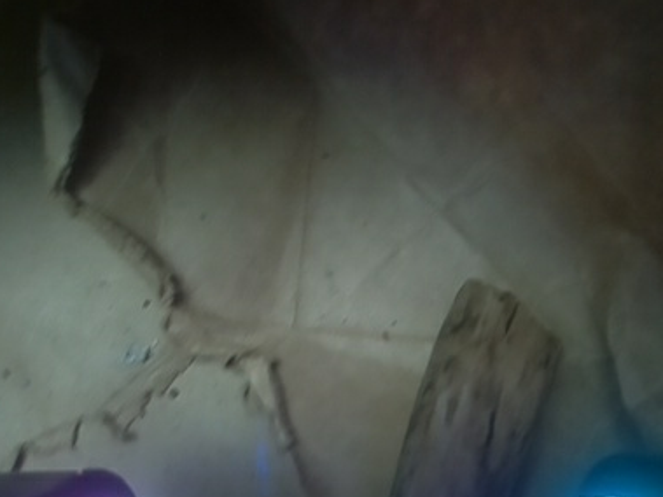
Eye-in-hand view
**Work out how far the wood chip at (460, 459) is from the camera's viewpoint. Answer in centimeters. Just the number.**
10.0

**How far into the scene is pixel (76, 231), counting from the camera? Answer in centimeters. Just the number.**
11.4

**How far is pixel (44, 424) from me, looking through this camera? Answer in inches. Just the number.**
4.2

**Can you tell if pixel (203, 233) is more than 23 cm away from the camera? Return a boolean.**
False

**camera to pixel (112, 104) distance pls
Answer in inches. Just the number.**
4.5

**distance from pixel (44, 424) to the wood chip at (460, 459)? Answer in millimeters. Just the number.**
79

